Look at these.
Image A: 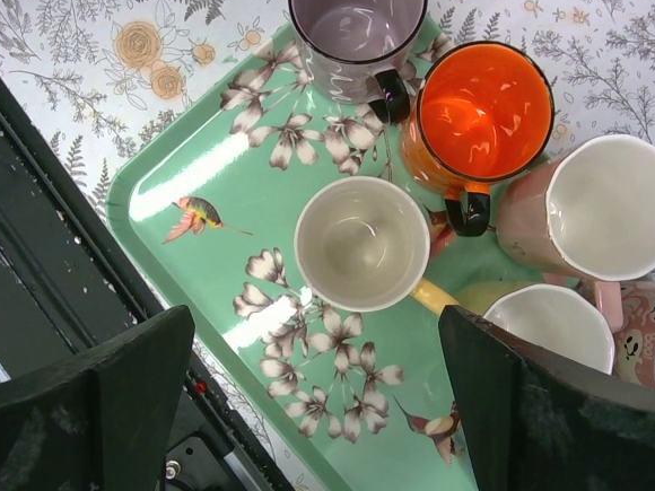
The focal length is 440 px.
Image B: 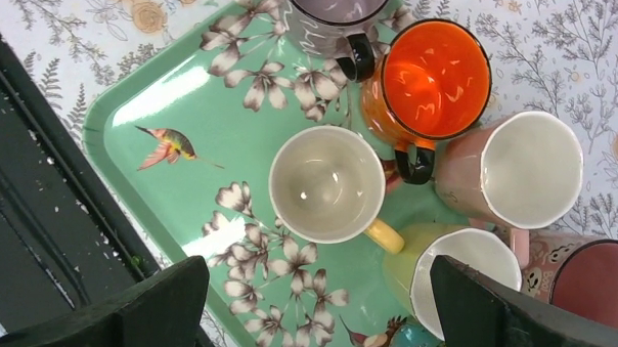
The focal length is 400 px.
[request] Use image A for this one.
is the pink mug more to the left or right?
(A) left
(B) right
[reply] B
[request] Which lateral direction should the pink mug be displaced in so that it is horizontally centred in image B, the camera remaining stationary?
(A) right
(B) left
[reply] B
